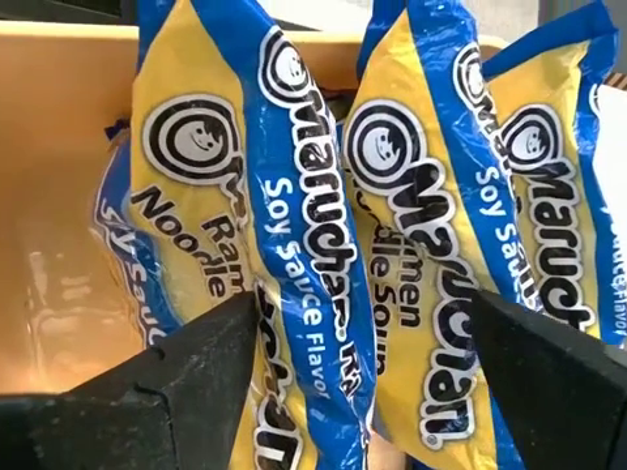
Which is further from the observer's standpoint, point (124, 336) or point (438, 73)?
point (124, 336)

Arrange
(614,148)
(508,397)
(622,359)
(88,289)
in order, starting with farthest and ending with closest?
(614,148) → (88,289) → (508,397) → (622,359)

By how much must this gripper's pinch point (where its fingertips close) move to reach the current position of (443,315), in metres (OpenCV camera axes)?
(0.018, 0.002, 0.000)

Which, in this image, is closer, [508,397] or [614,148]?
[508,397]

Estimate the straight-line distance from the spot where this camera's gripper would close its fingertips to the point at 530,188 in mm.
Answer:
61

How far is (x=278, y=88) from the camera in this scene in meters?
0.085

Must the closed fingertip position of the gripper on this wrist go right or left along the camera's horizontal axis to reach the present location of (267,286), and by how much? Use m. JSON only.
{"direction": "left", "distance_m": 0.026}

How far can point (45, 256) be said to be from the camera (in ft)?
0.538

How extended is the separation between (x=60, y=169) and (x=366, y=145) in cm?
12.4

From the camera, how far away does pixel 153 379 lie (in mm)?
62

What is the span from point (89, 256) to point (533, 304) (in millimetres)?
158

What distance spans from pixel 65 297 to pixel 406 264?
0.443ft

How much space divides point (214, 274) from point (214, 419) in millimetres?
45

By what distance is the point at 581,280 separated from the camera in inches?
4.86

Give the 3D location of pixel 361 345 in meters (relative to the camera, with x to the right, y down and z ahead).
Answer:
(0.011, 0.026, 0.098)

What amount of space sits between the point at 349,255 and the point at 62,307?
0.432ft

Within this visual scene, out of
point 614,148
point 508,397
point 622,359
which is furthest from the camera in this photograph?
point 614,148

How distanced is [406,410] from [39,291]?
14.1 cm

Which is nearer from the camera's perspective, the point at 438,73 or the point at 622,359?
the point at 622,359

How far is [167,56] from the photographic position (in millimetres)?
88

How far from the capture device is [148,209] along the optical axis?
10.5 cm

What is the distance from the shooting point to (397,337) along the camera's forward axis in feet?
0.380

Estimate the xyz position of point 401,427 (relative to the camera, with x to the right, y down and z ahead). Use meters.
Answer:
(0.025, 0.055, 0.119)

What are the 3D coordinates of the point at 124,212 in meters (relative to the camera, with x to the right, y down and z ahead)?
(-0.049, -0.006, 0.112)

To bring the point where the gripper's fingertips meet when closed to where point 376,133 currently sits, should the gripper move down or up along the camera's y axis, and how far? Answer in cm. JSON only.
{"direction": "up", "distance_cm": 4.2}

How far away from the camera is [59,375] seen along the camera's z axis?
0.170m

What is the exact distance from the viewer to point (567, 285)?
12.5 cm
